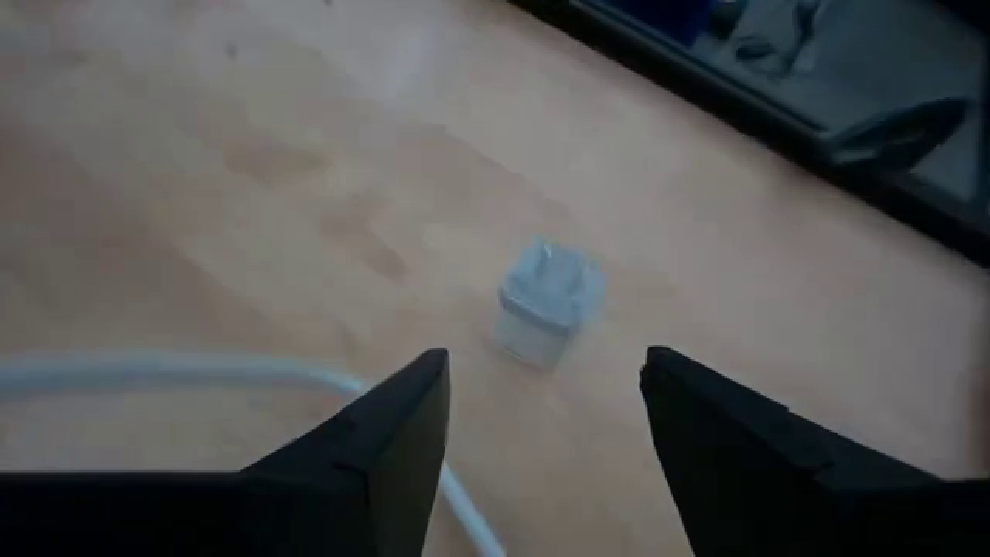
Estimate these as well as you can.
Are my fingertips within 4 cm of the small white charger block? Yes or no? No
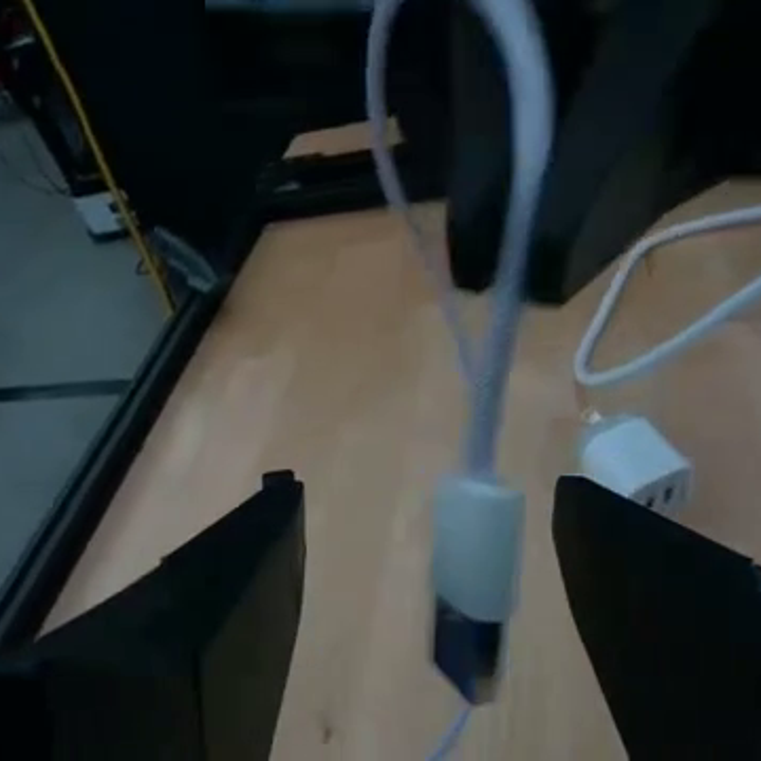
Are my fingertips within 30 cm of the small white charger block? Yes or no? Yes
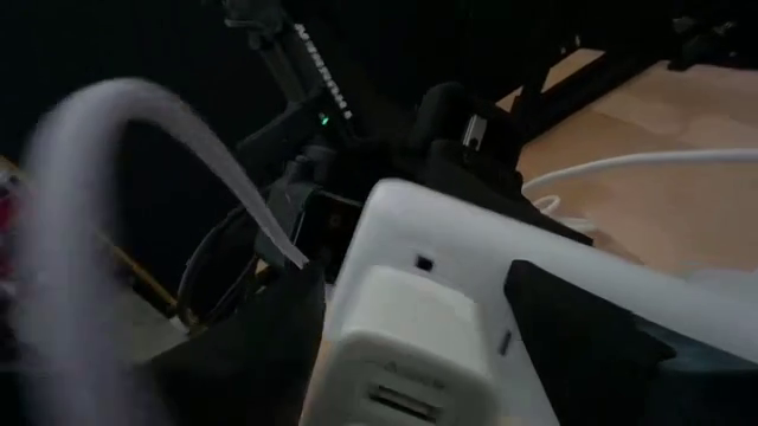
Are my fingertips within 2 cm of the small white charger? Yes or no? No
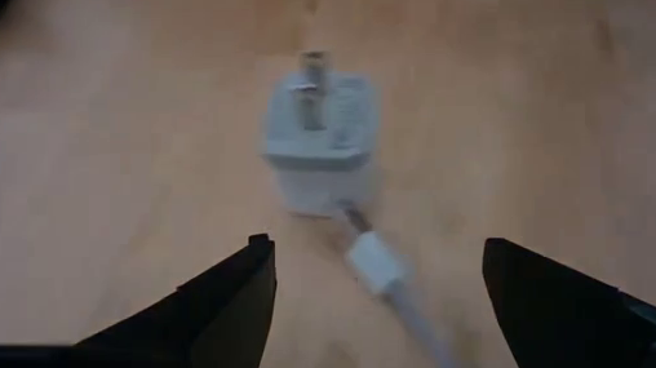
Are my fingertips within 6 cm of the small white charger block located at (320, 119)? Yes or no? Yes
